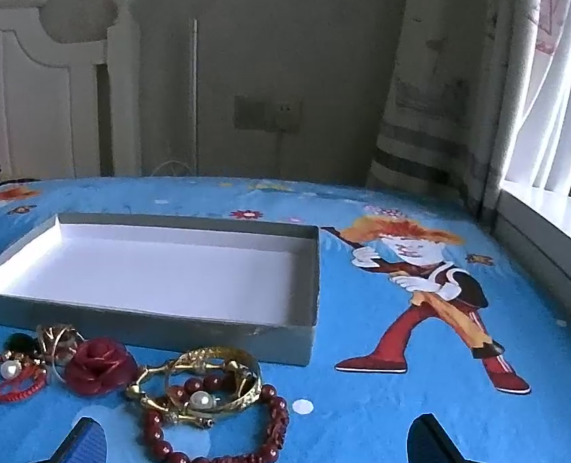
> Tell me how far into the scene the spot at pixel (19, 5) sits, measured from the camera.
Approx. 36.2 inches.
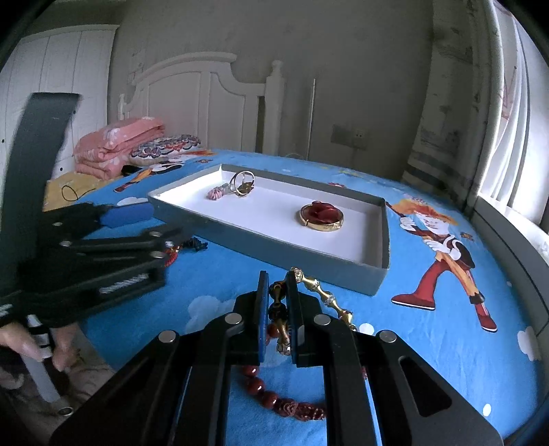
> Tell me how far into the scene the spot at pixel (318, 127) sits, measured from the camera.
Approx. 36.7 inches.
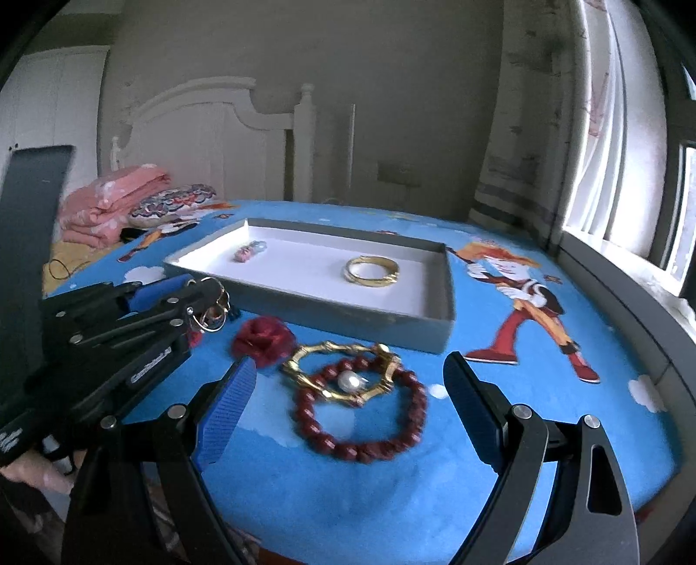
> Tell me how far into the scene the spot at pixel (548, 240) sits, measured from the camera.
Approx. 18.1 inches.
